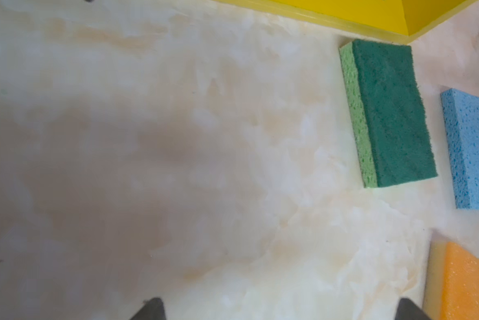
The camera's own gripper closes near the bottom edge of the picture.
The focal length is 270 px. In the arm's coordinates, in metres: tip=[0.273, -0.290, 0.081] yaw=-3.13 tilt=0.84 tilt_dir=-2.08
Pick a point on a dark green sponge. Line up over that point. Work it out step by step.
Dark green sponge: at (383, 97)
Spot straight below the gripper: (211, 281)
Offset right in the image ~ 0.131 m
Offset up in the image ~ 0.126 m
Image right, in the arm's axes = (cos(yaw), sin(yaw)) = (cos(-3.13), sin(-3.13)) = (-1.000, -0.012)
Image up, in the arm's axes = (-sin(yaw), cos(yaw)) = (0.012, -1.000)
Move = offset right * image right + offset up * image up = 0.131 * (-1.000, -0.012) + 0.126 * (0.012, -1.000) = (-0.129, -0.128) m
New position = tip + move = (0.273, -0.290) + (-0.129, -0.128) = (0.144, -0.418) m
Distance to move = sqrt((-0.129)**2 + (-0.128)**2) = 0.182 m
Already lined up (within 0.02 m)? 0.182 >= 0.02, so no
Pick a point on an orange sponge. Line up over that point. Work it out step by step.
Orange sponge: at (460, 296)
Spot straight below the gripper: (211, 281)
Offset right in the image ~ 0.205 m
Offset up in the image ~ -0.025 m
Image right, in the arm's axes = (cos(yaw), sin(yaw)) = (cos(-3.13), sin(-3.13)) = (-1.000, -0.012)
Image up, in the arm's axes = (-sin(yaw), cos(yaw)) = (0.012, -1.000)
Move = offset right * image right + offset up * image up = 0.205 * (-1.000, -0.012) + (-0.025) * (0.012, -1.000) = (-0.205, 0.023) m
New position = tip + move = (0.273, -0.290) + (-0.205, 0.023) = (0.068, -0.267) m
Distance to move = sqrt((-0.205)**2 + 0.023**2) = 0.206 m
Already lined up (within 0.02 m)? 0.206 >= 0.02, so no
